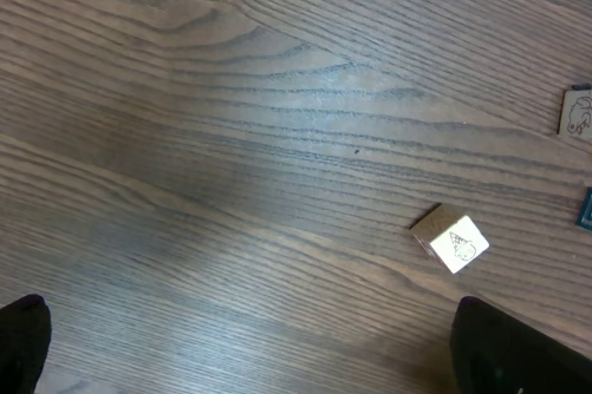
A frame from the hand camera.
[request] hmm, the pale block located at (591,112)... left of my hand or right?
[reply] right
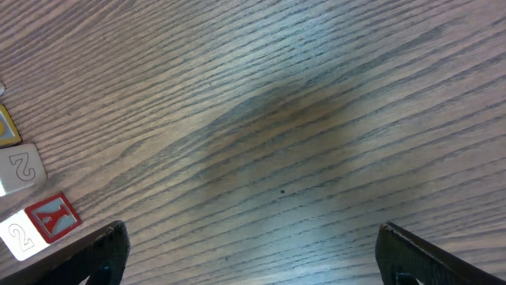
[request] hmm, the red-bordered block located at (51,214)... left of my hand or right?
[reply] left
